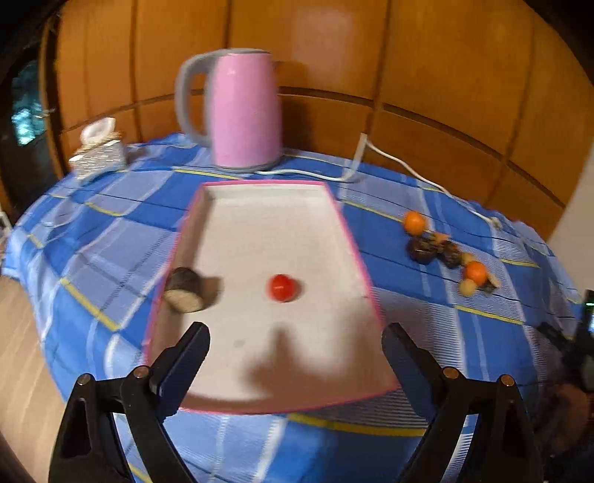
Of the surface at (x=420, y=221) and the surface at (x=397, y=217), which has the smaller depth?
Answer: The surface at (x=420, y=221)
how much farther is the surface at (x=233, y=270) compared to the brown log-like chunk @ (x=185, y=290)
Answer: 0.062 m
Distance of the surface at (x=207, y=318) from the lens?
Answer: 0.195 m
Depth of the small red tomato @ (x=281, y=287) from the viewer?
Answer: 0.201 m
